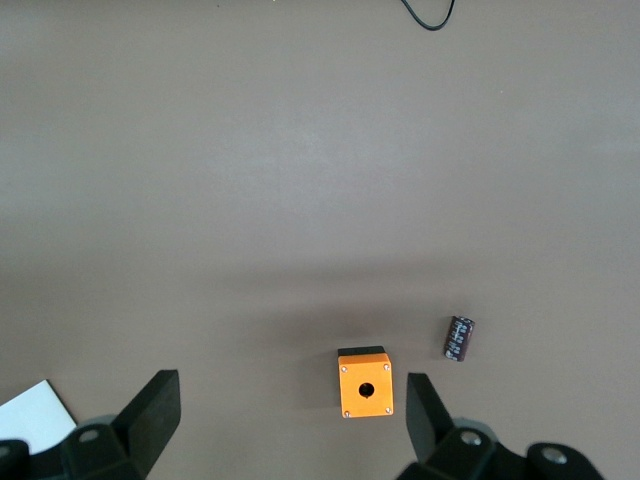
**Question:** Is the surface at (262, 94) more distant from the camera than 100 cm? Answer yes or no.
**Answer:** No.

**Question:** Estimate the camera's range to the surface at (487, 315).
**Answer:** 59.1 cm.

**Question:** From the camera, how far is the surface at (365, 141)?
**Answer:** 56.5 cm.

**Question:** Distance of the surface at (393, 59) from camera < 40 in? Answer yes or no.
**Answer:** Yes.

